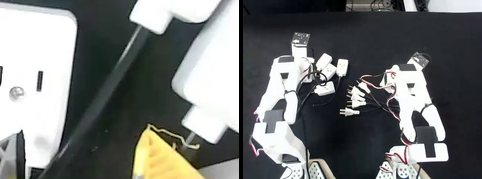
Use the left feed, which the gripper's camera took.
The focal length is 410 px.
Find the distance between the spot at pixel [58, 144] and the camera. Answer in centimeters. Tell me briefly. The spot at pixel [58, 144] has a depth from the camera of 14.7 centimeters.
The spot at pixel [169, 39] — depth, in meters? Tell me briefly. Relative to the camera, the spot at pixel [169, 39] sits at a depth of 0.163 meters.
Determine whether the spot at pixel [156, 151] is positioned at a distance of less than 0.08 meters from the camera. Nope
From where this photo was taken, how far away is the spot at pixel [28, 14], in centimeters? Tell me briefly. From the viewpoint of this photo, the spot at pixel [28, 14] is 13.4 centimeters away.
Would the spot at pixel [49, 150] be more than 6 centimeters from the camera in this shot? Yep
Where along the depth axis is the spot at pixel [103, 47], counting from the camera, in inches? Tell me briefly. The z-distance from the camera to the spot at pixel [103, 47] is 6.3 inches.
